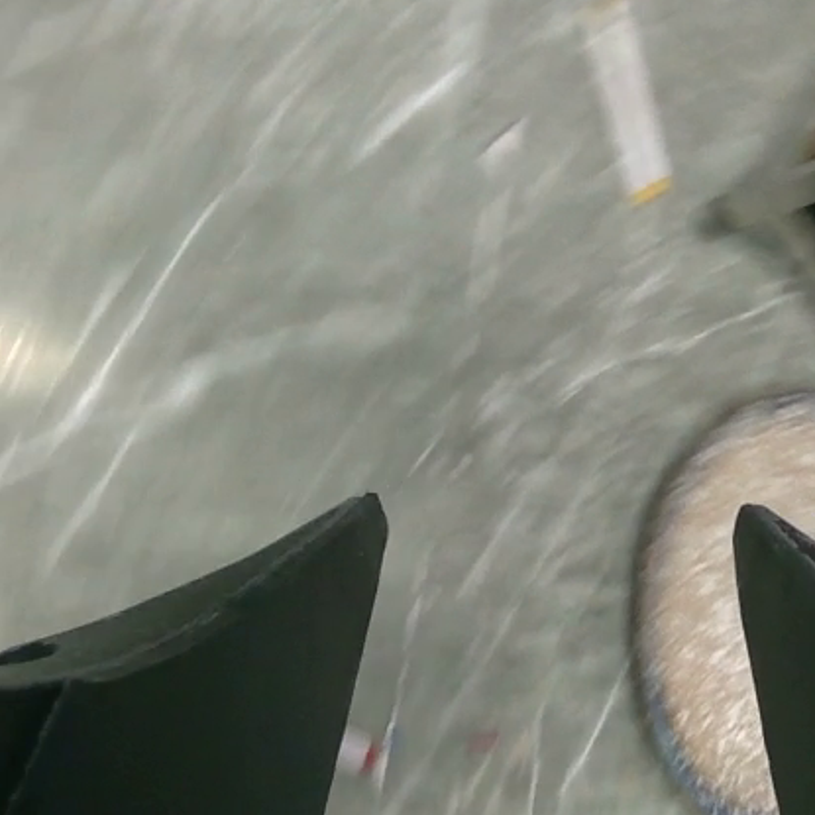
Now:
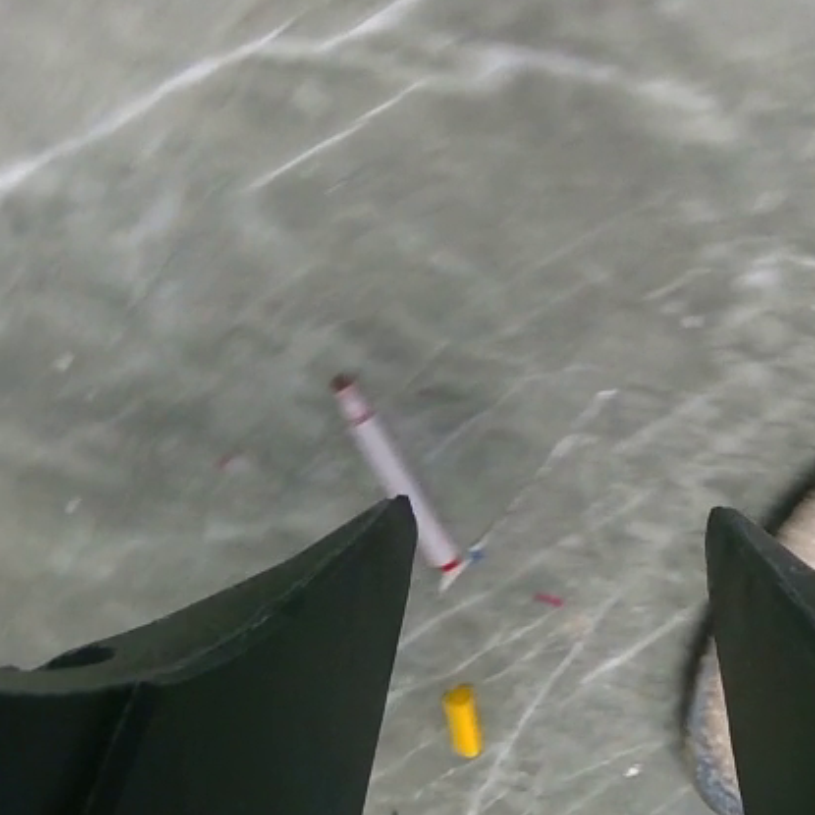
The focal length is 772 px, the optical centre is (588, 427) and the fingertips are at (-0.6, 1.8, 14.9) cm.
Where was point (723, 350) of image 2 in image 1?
[504, 471]
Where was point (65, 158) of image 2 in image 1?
out of view
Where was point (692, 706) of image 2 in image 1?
[669, 766]
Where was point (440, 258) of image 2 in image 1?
[229, 523]
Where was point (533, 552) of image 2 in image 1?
[443, 708]
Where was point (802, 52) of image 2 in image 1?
[426, 240]
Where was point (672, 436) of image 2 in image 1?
[506, 555]
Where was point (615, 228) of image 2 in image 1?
[355, 435]
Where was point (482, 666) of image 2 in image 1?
out of view
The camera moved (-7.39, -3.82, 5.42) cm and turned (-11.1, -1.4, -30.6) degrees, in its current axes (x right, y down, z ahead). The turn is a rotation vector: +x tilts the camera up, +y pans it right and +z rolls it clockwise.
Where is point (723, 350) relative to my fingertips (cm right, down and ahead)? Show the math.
In image 1: (504, 471)
Lens distortion: small
With the camera's turn undone = (504, 471) rotated by (11.1, 1.4, 30.6) degrees = (550, 283)
Shift in x = 550 − 723 = -173 px
Pixels from centre = 550 − 588 = -38 px
Depth = (focal length × move right − pixels from centre × move ahead) ÷ shift = (772 × (-7.39) − (-38) × 5.42) ÷ (-173) = (-5705.08 − (-205.96)) ÷ (-173) = -5499.12 ÷ (-173) = 31.8 cm
Right of the camera = (x − centre x) × depth ÷ focal length = (723 − 588) × 31.8 ÷ 772 = 5.6 cm
Down from the camera = (y − centre y) × depth ÷ focal length = (350 − 427) × 31.8 ÷ 772 = -3.2 cm
Offset = (right, down, depth) − fingertips = (5.6, -3.2, 31.8) − (-0.6, 1.8, 14.9) = (6.2, -5.0, 16.9) cm
Between the fingers? no
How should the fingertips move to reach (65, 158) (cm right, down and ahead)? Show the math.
In image 1: out of view, so can't triangulate
Depth ≈ 19.1 cm
Right of the camera ≈ -13.1 cm
Down from the camera ≈ -6.8 cm
Offset = (right, down, depth) − fingertips = (-13.1, -6.8, 19.1) − (-0.6, 1.8, 14.9) = (-12.5, -8.6, 4.2) cm
Between the fingers? no
